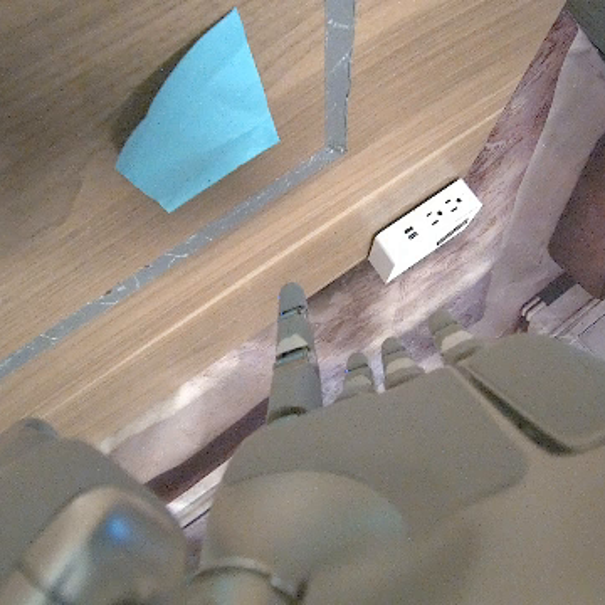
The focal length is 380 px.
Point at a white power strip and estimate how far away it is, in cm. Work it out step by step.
Position in the image: (427, 227)
Opposite edges: (410, 212), (436, 247)
Apparent size = sqrt((436 - 410)^2 + (247 - 212)^2) = 44 px
Actual size: about 5.8 cm
Distance from the camera = focal length * actual size / apparent size = 380 * 5.8 / 44 = 50.1 cm
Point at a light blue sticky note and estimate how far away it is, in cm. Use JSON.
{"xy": [197, 130], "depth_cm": 18.2}
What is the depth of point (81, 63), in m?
0.13
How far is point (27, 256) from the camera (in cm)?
18.6
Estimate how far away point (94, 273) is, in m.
0.23
